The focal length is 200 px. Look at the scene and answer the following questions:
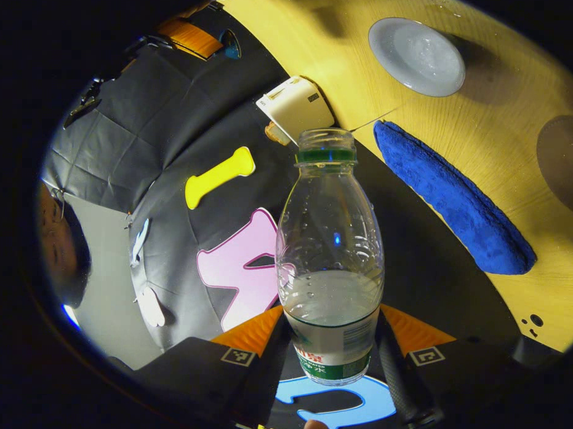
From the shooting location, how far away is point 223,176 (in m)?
0.66

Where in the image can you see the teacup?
(416, 55)

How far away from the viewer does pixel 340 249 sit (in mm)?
90

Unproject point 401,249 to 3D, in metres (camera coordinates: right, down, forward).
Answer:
(0.228, 0.083, 0.348)

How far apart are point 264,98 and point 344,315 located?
0.58 meters

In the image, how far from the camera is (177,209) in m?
0.70

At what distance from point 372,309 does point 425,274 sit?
0.32 meters

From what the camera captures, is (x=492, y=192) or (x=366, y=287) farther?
(x=492, y=192)

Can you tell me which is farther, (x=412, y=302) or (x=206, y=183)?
(x=206, y=183)

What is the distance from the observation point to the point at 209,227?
23.22 inches

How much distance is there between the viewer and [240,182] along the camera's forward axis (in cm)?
61.3

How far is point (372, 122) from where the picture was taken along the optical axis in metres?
0.34

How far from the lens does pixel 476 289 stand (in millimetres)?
237

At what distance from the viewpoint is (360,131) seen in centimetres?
44.5

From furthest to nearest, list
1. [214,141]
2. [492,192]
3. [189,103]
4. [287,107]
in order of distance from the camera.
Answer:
[214,141] → [189,103] → [287,107] → [492,192]

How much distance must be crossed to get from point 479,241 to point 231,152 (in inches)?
31.10

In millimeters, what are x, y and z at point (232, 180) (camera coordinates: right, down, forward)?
(-181, -124, 632)

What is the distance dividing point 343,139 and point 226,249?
49.4 cm
